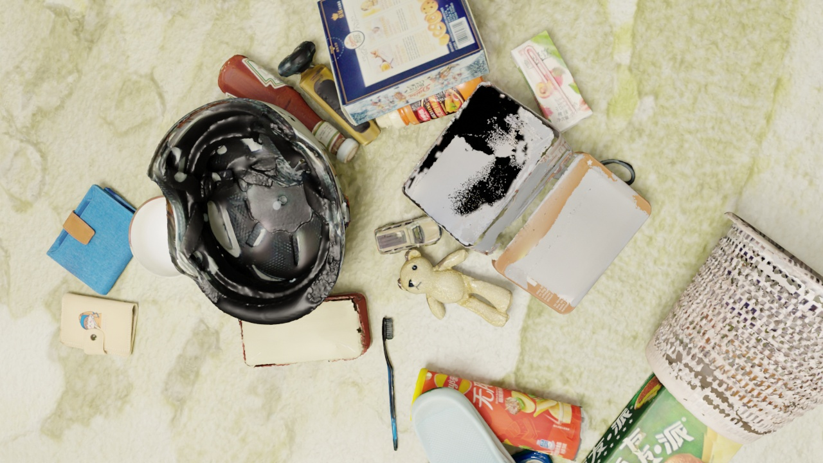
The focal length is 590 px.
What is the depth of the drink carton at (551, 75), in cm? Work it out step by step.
Edge pixels: (527, 40), (575, 125)
Physical span parallel to the image plane ≈ 12.3 cm
Span in the image = √((575 - 527)² + (125 - 40)²) = 98 px
Depth = focal length · physical span / span in the image = 590 · 12.3 / 98 = 74.1 cm
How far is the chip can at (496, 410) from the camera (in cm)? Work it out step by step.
Edge pixels: (412, 394), (580, 436)
Physical span parallel to the image plane ≈ 22.6 cm
Span in the image = √((580 - 412)² + (436 - 394)²) = 173 px
Depth = focal length · physical span / span in the image = 590 · 22.6 / 173 = 77.1 cm
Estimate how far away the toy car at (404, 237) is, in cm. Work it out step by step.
Edge pixels: (376, 243), (442, 228)
Physical span parallel to the image plane ≈ 9.0 cm
Span in the image = √((442 - 376)² + (243 - 228)²) = 68 px
Depth = focal length · physical span / span in the image = 590 · 9.0 / 68 = 78.1 cm
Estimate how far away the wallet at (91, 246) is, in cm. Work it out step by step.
Edge pixels: (127, 201), (72, 274)
Physical span parallel to the image plane ≈ 13.2 cm
Span in the image = √((127 - 72)² + (274 - 201)²) = 91 px
Depth = focal length · physical span / span in the image = 590 · 13.2 / 91 = 85.6 cm
